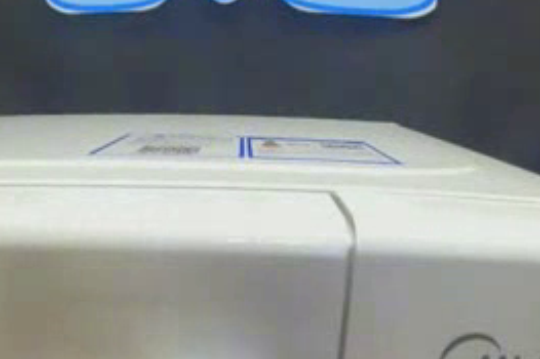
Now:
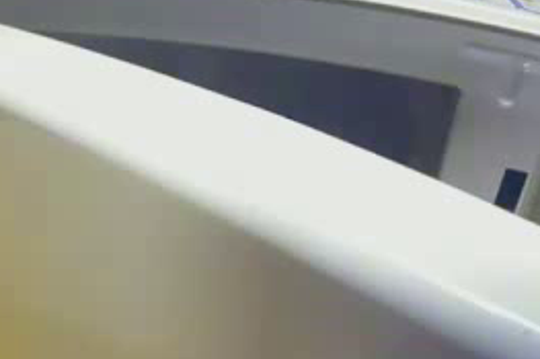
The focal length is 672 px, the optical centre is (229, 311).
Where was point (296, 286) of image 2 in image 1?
moved
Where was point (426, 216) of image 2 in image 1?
moved
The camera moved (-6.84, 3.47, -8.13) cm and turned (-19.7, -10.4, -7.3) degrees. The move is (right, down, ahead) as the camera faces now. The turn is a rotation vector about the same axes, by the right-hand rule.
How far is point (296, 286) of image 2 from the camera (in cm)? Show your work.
Match in image 1: it moved, so can't triangulate
Estimated depth ≈ 10.3 cm
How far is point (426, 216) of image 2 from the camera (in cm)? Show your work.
Match in image 1: it moved, so can't triangulate
Estimated depth ≈ 10.2 cm
